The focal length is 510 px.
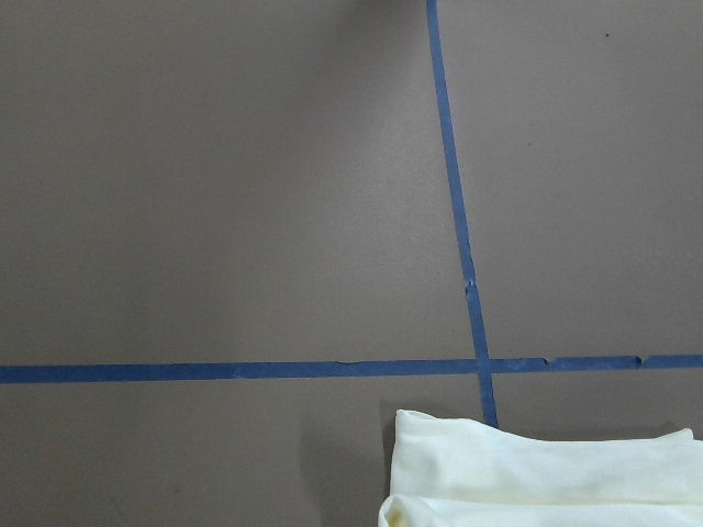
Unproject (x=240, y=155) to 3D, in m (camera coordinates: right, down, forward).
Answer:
(-0.082, -0.081, 0.372)

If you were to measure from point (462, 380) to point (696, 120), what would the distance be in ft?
1.205

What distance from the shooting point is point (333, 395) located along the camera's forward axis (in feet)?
1.066

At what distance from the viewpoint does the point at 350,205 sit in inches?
14.81

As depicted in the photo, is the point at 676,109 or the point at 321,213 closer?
the point at 321,213

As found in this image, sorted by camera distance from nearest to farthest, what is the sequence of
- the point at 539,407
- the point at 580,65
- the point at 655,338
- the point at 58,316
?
the point at 58,316 → the point at 539,407 → the point at 655,338 → the point at 580,65

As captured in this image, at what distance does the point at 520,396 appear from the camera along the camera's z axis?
0.351m

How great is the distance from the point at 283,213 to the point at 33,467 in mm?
212

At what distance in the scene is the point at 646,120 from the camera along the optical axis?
0.476 meters

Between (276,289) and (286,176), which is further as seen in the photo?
(286,176)

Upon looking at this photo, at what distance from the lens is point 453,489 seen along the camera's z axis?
314 mm

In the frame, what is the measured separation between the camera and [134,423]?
0.297 metres

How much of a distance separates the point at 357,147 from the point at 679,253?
0.284m

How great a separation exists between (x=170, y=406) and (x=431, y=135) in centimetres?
27.9

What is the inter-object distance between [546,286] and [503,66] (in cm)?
20.9

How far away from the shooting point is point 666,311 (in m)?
0.402

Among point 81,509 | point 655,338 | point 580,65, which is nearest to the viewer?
point 81,509

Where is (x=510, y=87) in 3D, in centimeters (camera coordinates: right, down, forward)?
(14.1, -15.9, 45.4)

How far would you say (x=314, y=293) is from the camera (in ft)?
1.136

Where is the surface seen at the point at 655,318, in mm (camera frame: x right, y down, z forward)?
(236, 41, 398)

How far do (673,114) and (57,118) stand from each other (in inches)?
20.89

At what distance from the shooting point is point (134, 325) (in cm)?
31.6

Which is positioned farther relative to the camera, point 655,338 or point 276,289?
point 655,338
